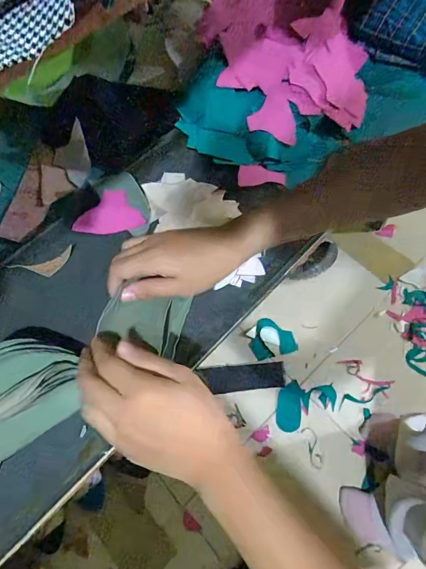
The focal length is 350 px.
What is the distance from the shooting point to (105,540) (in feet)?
2.719

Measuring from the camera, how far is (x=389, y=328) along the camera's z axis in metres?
0.972

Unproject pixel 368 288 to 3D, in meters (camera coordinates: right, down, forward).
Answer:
(0.459, 0.011, 1.020)

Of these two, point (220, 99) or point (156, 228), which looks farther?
point (220, 99)

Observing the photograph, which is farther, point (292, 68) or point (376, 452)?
point (376, 452)

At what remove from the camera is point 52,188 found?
466mm

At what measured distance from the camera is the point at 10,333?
363mm

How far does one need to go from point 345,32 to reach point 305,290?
645 mm

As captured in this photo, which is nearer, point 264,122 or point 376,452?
point 264,122

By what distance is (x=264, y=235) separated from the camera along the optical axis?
0.308m

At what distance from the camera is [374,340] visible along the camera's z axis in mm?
961

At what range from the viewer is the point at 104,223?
415 mm

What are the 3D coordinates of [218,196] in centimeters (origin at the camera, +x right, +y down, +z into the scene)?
(0.7, -10.2, 40.7)

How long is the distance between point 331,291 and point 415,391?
0.333 metres

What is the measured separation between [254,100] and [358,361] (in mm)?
734

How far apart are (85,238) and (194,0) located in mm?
400

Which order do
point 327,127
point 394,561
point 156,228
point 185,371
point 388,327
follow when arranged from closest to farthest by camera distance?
point 185,371 < point 156,228 < point 327,127 < point 394,561 < point 388,327

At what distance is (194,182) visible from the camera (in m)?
0.426

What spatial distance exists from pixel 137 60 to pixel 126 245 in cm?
35.3

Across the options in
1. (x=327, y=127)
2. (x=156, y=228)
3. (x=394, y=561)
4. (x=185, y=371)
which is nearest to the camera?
(x=185, y=371)

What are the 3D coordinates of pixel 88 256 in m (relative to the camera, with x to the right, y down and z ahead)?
(-0.139, -0.031, 0.395)

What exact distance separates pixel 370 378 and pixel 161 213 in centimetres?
77.3

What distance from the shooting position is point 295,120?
1.485 ft
